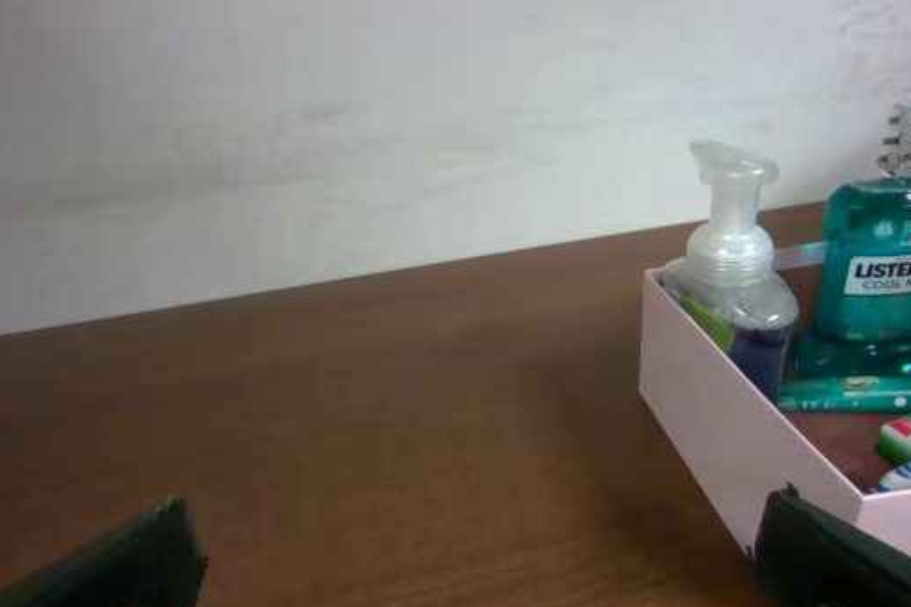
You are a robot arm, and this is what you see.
Q1. Please say distance from gripper finger tip until the toothpaste tube located at <858, 392>. Measure in centimeters. Roughly is fine.
A1. About 34 centimeters from the toothpaste tube located at <858, 392>.

Q2. Please say distance from gripper finger tip until the teal mouthwash bottle located at <901, 216>. Measure in centimeters. Roughly is fine.
A2. About 33 centimeters from the teal mouthwash bottle located at <901, 216>.

